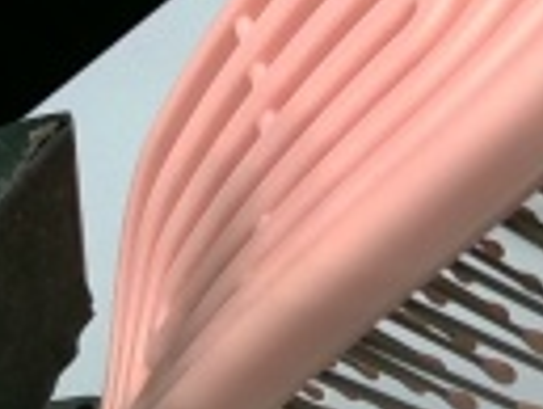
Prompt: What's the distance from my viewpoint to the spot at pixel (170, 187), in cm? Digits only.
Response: 11.5

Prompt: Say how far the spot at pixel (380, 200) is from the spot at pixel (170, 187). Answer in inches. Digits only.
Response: 2.1

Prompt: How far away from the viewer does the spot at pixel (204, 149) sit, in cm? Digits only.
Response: 11.3

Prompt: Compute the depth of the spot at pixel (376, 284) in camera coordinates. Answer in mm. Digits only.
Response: 67

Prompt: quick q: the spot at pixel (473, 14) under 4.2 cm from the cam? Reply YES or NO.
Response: NO

